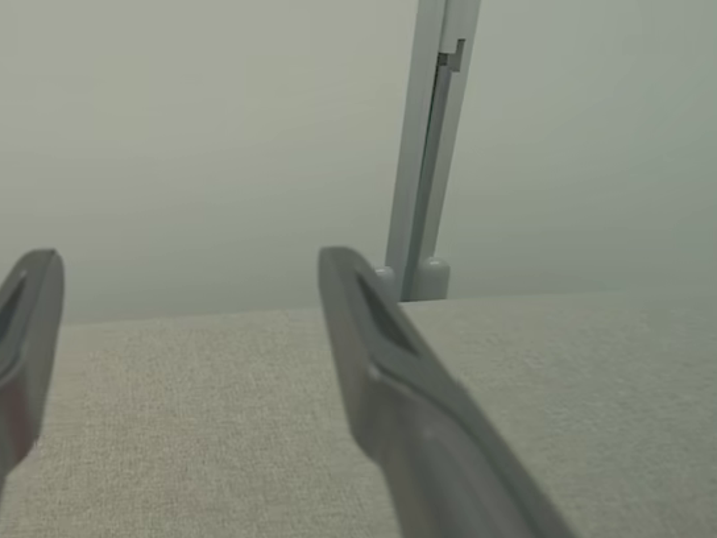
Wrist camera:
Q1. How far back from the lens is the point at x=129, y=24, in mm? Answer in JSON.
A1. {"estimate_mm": 582}

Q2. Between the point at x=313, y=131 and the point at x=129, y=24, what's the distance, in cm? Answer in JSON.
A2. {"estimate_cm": 22.5}

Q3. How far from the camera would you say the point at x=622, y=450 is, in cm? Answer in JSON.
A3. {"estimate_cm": 37.0}

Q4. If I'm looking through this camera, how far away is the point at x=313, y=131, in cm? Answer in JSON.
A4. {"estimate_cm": 69.9}

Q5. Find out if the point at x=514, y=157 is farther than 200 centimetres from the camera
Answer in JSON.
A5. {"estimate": false}

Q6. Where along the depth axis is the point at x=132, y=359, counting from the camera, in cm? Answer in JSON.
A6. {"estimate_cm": 39.6}

